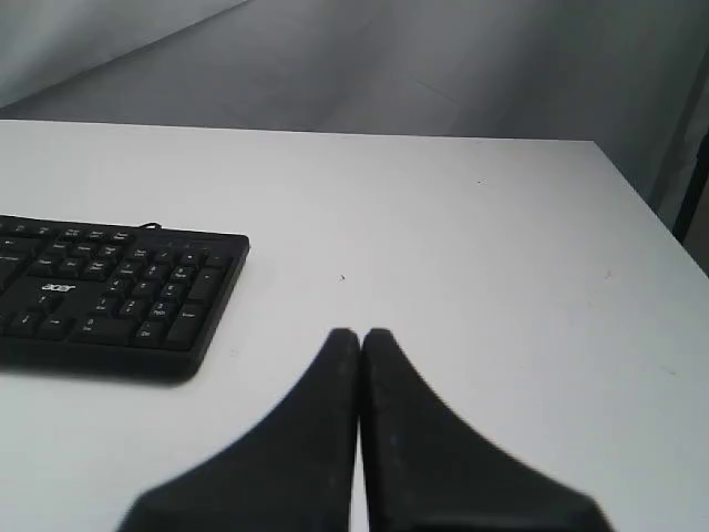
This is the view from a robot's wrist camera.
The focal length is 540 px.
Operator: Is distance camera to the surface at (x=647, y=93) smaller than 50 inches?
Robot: Yes
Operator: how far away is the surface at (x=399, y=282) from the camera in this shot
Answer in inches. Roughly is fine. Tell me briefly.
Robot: The range from the camera to the surface at (x=399, y=282) is 16 inches.
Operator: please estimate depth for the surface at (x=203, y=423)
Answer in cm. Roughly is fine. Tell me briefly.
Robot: Measured from the camera, the surface at (x=203, y=423) is 29 centimeters away.
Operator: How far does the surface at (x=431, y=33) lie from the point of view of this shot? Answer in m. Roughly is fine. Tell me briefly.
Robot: The surface at (x=431, y=33) is at a depth of 0.75 meters.
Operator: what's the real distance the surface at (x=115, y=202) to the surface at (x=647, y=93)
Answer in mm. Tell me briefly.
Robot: The distance of the surface at (x=115, y=202) from the surface at (x=647, y=93) is about 690 millimeters.
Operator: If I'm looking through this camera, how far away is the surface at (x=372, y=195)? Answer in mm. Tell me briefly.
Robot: The range from the camera to the surface at (x=372, y=195) is 506 millimeters.
